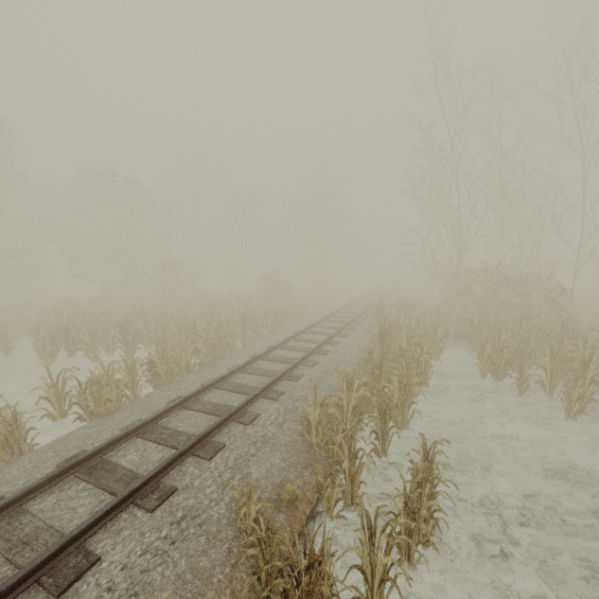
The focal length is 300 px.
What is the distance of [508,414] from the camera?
827cm

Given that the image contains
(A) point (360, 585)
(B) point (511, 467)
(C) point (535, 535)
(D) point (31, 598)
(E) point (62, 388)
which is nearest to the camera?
(D) point (31, 598)

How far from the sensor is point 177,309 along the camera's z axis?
1825 cm

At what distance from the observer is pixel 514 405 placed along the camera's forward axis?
343 inches

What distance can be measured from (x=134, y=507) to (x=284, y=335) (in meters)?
9.65

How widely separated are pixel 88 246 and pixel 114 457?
2508cm

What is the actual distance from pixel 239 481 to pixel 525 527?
4.87m

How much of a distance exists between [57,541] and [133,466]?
1656mm

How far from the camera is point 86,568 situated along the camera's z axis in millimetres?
3658

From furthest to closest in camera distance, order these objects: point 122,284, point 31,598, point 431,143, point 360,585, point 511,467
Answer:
point 122,284 → point 431,143 → point 511,467 → point 360,585 → point 31,598

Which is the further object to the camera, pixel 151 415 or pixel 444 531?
pixel 151 415

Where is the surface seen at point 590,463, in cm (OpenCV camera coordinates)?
(616, 346, 638)

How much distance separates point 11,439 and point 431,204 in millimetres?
22068

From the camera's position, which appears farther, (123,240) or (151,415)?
(123,240)

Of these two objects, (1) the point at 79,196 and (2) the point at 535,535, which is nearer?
(2) the point at 535,535

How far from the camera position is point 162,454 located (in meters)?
5.79

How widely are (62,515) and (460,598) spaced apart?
5.77m

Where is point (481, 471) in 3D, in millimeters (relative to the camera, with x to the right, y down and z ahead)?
(3800, 3600, 6321)

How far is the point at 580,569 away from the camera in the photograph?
14.4 ft

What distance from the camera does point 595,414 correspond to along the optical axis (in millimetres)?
8053

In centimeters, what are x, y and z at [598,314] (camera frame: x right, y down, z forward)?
(1606, 81, 1624)

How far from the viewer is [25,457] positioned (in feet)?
20.2
